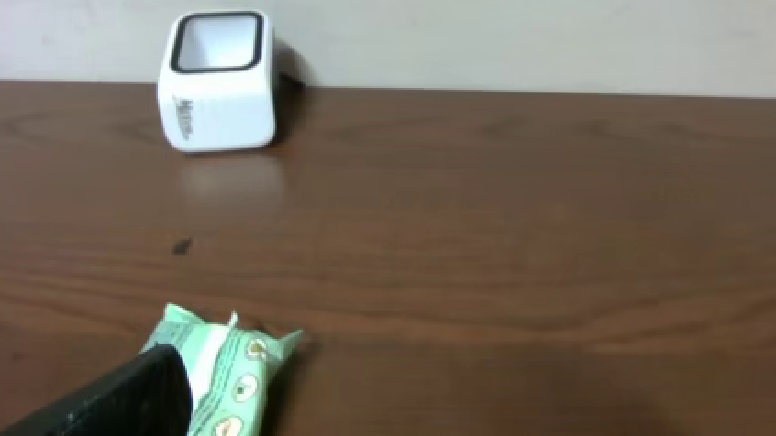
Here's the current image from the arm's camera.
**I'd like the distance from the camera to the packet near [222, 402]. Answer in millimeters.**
250 millimeters.

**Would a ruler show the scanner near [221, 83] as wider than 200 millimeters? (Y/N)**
N.

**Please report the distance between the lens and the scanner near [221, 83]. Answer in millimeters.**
456 millimeters.

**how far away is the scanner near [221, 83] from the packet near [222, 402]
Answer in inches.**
11.0 inches.

